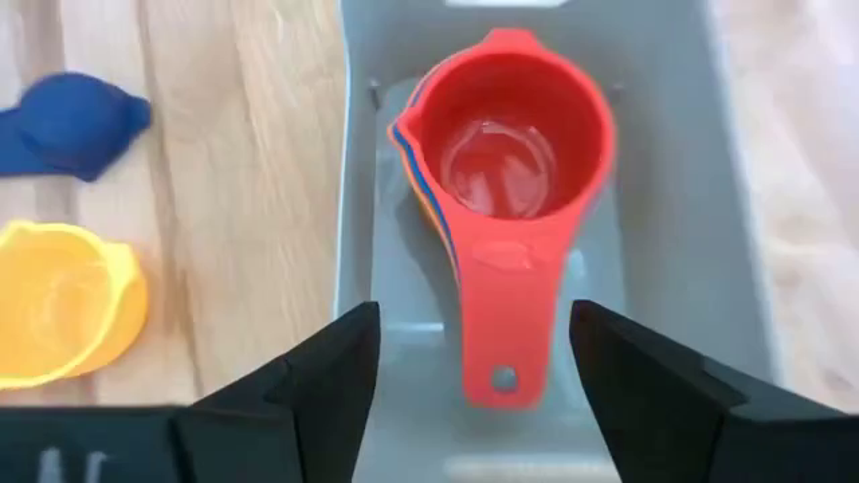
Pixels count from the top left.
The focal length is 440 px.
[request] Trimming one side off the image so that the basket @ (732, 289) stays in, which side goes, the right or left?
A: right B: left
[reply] B: left
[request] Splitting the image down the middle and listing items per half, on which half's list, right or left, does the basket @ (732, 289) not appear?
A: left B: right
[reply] A: left
